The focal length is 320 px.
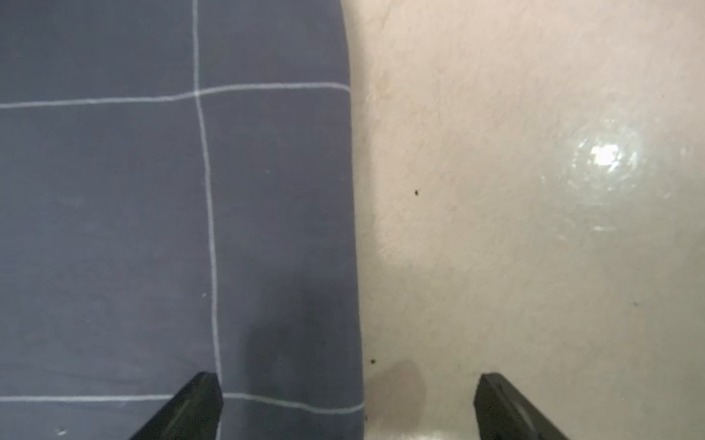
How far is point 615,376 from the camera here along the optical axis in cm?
12.0

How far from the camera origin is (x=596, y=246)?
4.80 inches

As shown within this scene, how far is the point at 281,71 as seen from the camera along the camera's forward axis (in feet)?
0.345

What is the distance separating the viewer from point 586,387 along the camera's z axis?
120mm

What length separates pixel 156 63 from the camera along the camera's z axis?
0.341 ft

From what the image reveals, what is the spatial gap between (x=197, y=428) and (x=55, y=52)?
0.396 ft

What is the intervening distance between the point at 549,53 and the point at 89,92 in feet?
0.542

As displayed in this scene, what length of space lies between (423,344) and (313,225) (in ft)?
0.193

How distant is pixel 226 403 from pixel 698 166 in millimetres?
188

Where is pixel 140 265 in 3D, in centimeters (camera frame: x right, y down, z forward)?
(-7.0, 1.4, 10.7)

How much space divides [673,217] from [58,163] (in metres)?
0.217

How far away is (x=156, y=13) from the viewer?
0.351ft

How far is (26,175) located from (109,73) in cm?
4.2

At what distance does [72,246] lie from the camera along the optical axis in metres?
0.106

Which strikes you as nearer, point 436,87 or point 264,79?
point 264,79

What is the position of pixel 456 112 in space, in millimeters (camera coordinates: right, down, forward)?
(40, -39, 125)

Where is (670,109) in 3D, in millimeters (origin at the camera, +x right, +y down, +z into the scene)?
(120, -39, 123)

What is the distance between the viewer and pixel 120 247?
10.6cm

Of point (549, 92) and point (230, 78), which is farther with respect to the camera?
point (549, 92)

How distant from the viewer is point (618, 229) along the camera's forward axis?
0.400ft

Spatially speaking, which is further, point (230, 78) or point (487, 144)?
point (487, 144)
